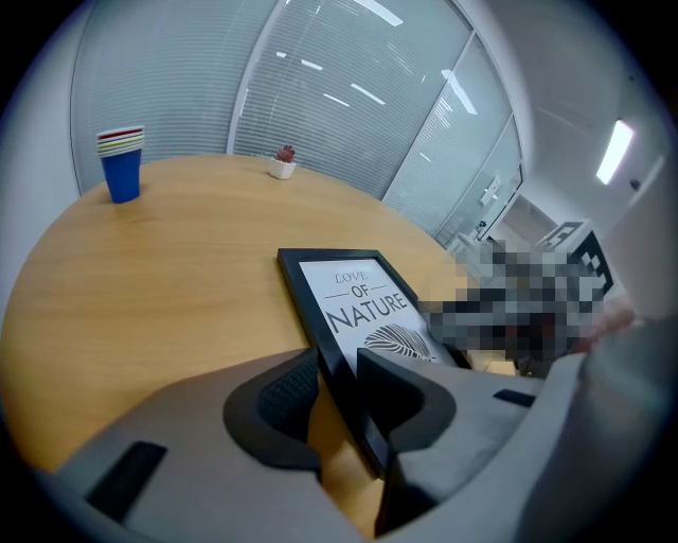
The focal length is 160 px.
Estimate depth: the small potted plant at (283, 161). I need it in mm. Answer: 350mm
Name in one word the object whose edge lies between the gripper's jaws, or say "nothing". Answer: Frame
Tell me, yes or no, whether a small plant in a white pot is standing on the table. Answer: Yes, it is.
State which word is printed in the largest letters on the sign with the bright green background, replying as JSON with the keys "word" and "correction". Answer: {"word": "NATURE", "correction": "The sign's background is white, not bright green."}
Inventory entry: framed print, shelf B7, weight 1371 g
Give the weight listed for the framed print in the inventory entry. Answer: 1371 g
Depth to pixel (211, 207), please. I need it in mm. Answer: 182mm
